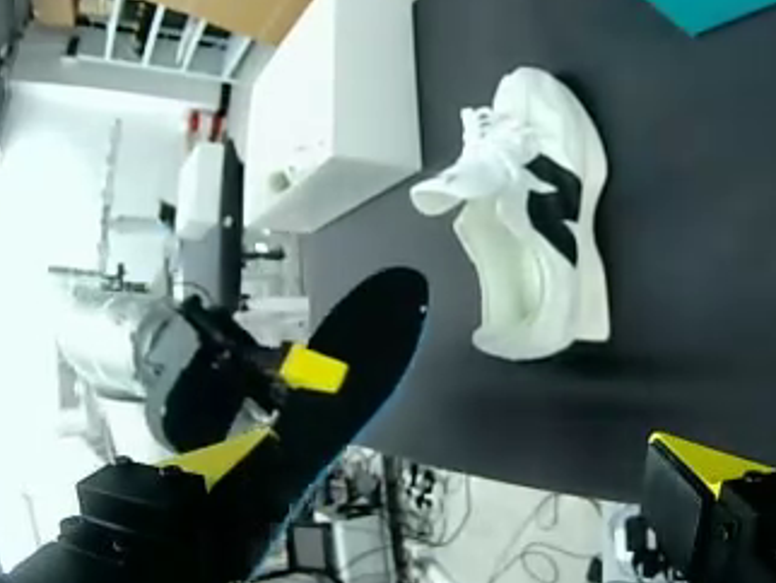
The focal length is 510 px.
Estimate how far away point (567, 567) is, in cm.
135.0
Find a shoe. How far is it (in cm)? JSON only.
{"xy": [524, 181], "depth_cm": 43.4}
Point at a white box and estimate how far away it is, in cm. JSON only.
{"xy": [331, 104], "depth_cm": 61.5}
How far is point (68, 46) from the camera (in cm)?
359.8
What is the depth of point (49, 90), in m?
3.529
